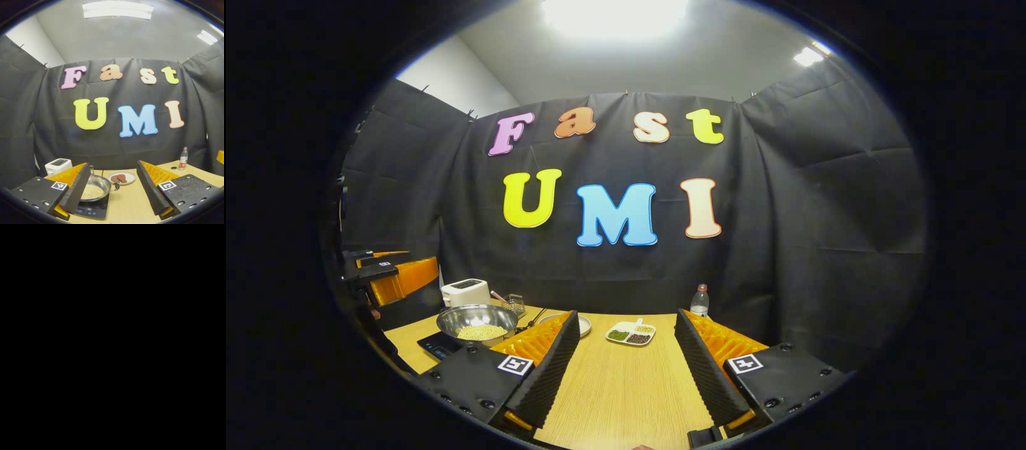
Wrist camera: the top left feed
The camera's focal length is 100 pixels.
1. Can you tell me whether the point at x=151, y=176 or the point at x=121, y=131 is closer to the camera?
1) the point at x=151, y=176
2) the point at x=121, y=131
1) the point at x=151, y=176
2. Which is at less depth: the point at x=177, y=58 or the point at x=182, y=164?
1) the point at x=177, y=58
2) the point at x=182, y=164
2) the point at x=182, y=164
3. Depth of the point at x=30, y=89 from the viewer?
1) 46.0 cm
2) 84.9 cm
2) 84.9 cm
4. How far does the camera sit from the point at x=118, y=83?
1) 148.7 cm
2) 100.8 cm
2) 100.8 cm
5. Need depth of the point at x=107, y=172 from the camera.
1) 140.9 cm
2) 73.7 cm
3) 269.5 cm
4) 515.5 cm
2) 73.7 cm
